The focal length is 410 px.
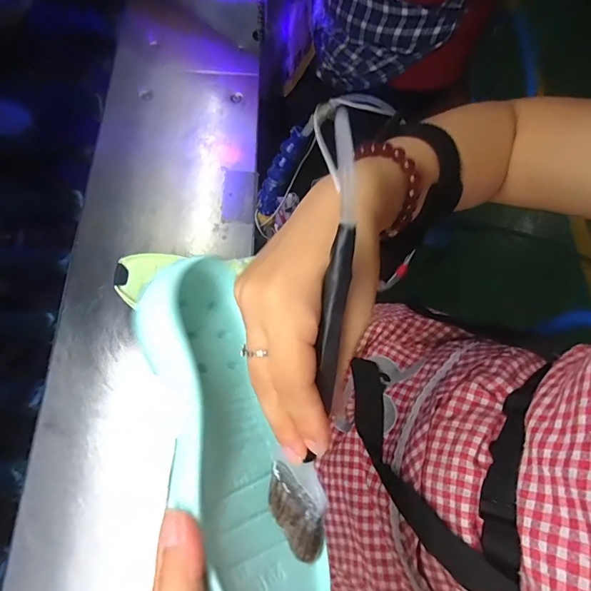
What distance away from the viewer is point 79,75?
0.723 m

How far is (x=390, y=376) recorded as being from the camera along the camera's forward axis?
0.473 meters

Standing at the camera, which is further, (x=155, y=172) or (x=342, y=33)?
(x=342, y=33)

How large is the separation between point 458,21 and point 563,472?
73.5cm

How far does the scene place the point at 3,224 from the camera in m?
0.611

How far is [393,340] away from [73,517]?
40.1 centimetres

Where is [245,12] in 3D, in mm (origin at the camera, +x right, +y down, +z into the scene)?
(-92, -522, 760)

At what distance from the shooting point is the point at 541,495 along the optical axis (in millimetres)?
242

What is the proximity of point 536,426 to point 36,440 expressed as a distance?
19.39 inches

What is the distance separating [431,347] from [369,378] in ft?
0.293

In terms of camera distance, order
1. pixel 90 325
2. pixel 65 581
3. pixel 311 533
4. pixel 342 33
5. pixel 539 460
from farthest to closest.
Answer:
pixel 342 33 > pixel 90 325 > pixel 65 581 > pixel 539 460 > pixel 311 533

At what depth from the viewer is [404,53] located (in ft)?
2.392

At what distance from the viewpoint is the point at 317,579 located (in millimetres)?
208

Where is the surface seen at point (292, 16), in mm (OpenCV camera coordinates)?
(-8, -663, 976)

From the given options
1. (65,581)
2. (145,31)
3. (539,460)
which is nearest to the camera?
(539,460)

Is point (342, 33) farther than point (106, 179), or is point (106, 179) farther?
point (342, 33)

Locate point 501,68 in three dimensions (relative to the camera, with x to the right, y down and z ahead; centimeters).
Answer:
(39.4, -43.3, 78.7)

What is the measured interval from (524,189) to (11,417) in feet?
1.979

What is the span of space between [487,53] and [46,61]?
2.592 feet

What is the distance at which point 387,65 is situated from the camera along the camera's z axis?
74.5 centimetres

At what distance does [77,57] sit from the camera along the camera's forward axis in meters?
0.736

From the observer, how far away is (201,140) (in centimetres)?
62.8
